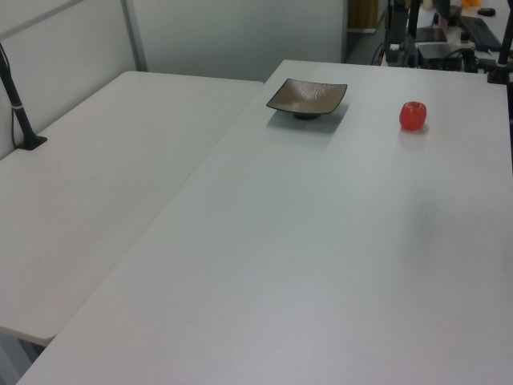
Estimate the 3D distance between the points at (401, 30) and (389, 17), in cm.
5.2
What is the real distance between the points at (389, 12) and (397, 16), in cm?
4.9
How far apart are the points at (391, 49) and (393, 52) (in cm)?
0.7
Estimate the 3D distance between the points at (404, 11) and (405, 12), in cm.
0.3
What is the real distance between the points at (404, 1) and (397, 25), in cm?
5.1
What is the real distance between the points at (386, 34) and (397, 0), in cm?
11.6
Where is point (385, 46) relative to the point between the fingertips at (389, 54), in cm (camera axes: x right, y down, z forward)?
0.1, -2.9, 3.4
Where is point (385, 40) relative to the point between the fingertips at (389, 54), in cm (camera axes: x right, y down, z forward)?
-0.1, -3.9, 2.8
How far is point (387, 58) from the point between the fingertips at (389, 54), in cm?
5.0
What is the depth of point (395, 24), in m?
0.910
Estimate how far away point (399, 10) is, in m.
0.901
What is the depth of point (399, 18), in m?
0.905
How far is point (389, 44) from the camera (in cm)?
95.2
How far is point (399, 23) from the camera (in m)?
0.909
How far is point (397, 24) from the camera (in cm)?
91.0
